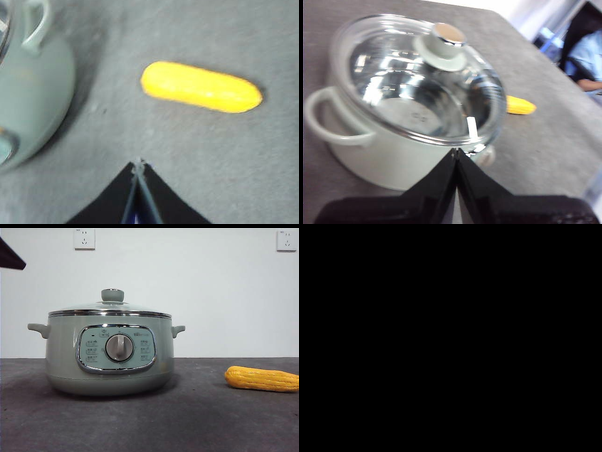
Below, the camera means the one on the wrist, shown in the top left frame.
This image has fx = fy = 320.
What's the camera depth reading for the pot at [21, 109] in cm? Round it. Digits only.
36
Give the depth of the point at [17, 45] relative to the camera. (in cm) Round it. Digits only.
35
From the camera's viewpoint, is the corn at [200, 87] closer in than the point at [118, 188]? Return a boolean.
false
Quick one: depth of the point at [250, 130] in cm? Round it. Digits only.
33
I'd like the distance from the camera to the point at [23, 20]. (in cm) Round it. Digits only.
36
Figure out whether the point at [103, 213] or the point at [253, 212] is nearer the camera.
point at [103, 213]
